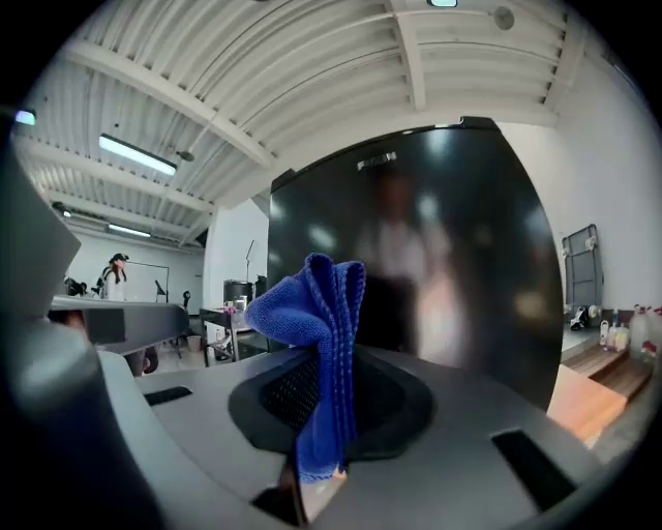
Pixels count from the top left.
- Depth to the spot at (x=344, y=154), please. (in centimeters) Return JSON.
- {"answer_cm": 19.5}
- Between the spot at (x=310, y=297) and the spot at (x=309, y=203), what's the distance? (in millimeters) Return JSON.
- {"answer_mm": 164}
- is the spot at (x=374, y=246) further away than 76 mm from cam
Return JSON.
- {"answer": true}
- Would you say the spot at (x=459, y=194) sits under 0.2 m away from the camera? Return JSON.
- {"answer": true}
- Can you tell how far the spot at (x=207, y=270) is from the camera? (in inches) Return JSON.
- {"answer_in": 96.7}
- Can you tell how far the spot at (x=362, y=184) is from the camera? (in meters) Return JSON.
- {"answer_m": 0.179}
